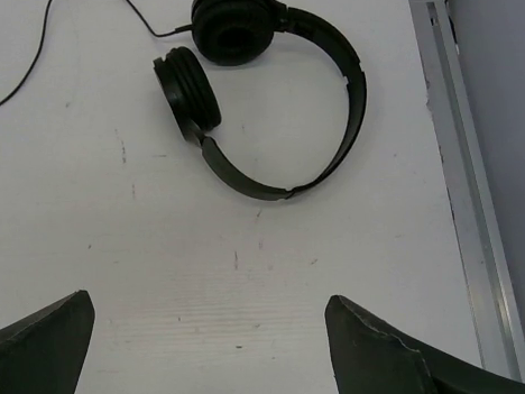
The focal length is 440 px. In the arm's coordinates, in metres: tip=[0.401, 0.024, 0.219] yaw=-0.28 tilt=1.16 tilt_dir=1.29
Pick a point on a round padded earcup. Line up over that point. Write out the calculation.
Round padded earcup: pixel (232, 14)
Where the gripper would land: (215, 346)
Offset right in the picture ≈ 0.010 m
Offset up in the picture ≈ 0.255 m
Picture right, in the arm's axes = (cos(yaw), sin(yaw)) = (cos(-0.28), sin(-0.28)) = (0.961, -0.276)
Picture up, in the arm's axes = (-sin(yaw), cos(yaw)) = (0.276, 0.961)
Move = offset right × picture right + offset up × picture up = 0.010 × (0.961, -0.276) + 0.255 × (0.276, 0.961) = (0.080, 0.242) m
Target = tip + move = (0.401, 0.024) + (0.080, 0.242) = (0.481, 0.266) m
Distance to move = √(0.080² + 0.242²) = 0.255 m
Already lined up (within 0.02 m)? 0.255 ≥ 0.02, so no
